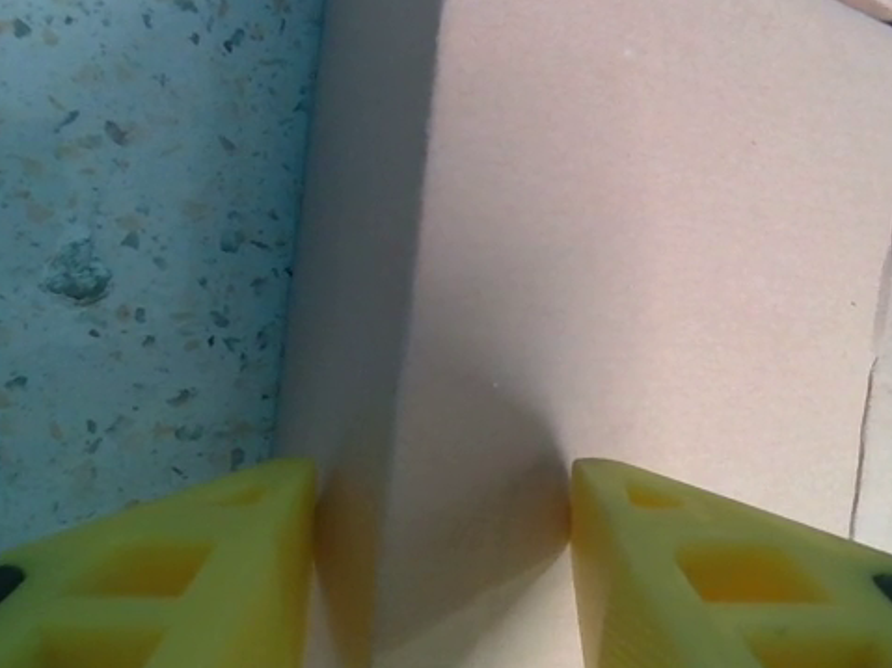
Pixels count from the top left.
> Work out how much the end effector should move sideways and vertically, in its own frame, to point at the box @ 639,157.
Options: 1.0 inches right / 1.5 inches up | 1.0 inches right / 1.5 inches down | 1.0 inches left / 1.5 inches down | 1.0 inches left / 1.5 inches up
1.0 inches right / 1.5 inches up
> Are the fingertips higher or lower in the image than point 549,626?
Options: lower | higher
higher
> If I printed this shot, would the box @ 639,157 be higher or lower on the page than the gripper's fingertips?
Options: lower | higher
higher
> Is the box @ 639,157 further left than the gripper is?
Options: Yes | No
No
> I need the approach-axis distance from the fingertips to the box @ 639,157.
0.9 inches
